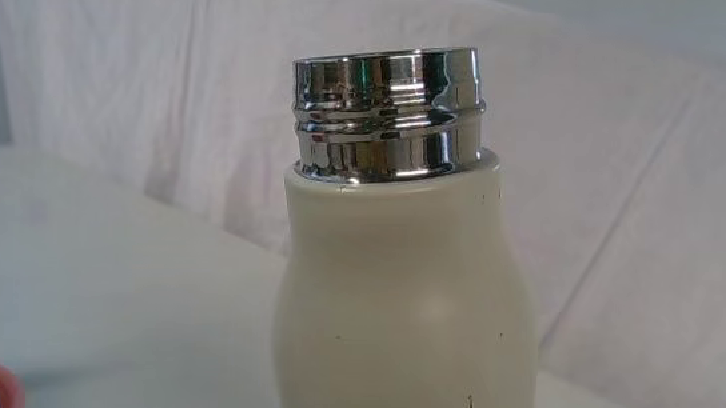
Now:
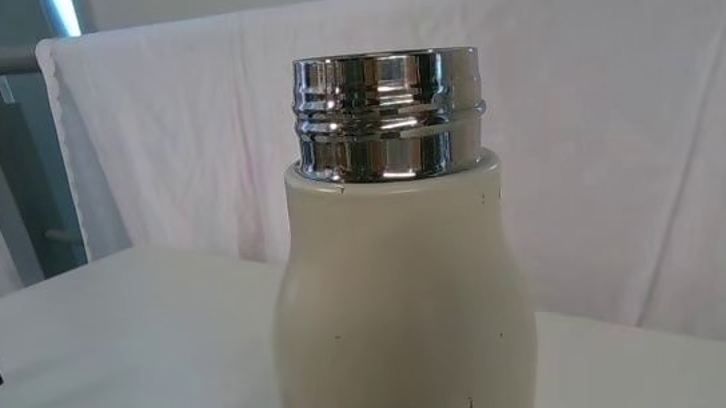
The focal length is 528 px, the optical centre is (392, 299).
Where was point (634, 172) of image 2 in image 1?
[563, 224]
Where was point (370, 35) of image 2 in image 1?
[354, 12]
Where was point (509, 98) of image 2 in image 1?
hidden
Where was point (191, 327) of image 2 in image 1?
[76, 251]
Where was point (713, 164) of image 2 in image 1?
[630, 237]
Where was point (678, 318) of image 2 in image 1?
[563, 366]
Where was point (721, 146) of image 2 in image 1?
[641, 223]
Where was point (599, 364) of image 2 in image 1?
hidden
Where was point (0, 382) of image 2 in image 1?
out of view
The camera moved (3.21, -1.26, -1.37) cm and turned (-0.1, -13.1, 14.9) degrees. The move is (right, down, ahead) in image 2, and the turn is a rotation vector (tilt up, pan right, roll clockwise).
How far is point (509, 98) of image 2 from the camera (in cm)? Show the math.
Same point in image 1: hidden, so can't triangulate
Depth by eye ~ 51.6 cm
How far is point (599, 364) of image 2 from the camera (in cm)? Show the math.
Same point in image 1: hidden, so can't triangulate
Depth by eye ~ 44.0 cm
